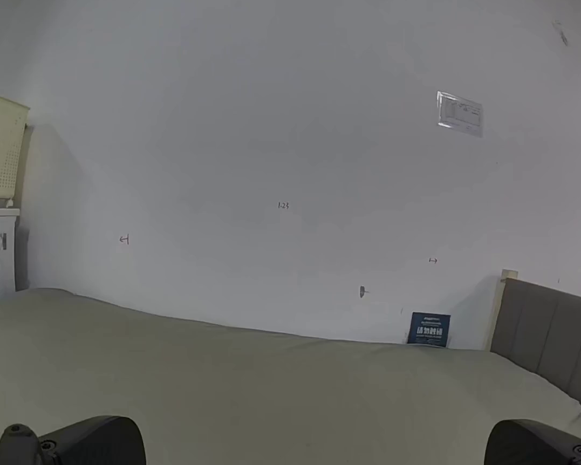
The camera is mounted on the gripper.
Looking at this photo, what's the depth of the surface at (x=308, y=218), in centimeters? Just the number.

112.4

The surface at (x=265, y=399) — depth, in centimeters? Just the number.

59.1

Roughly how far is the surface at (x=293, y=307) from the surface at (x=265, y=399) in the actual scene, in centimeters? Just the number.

53.9

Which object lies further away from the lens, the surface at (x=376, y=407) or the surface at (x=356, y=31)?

surface at (x=356, y=31)

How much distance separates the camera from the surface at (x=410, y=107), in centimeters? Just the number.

111.4

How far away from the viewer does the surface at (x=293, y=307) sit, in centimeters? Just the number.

112.0

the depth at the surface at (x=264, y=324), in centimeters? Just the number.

112.2

